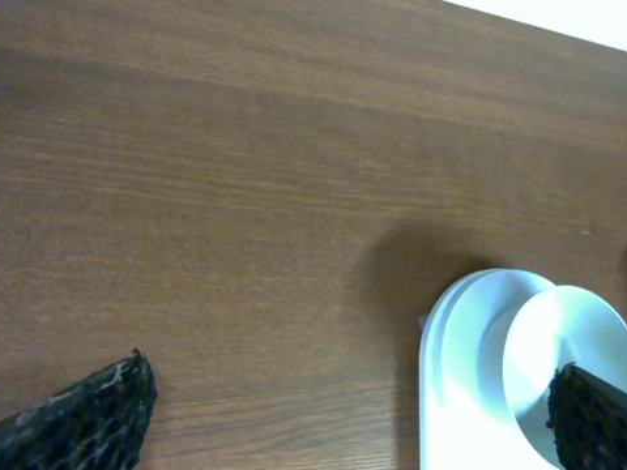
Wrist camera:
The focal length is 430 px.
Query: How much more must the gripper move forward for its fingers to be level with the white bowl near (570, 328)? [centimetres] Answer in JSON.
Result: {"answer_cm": 18.8}
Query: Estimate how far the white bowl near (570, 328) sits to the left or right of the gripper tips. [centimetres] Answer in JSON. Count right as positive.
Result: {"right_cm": 16.1}
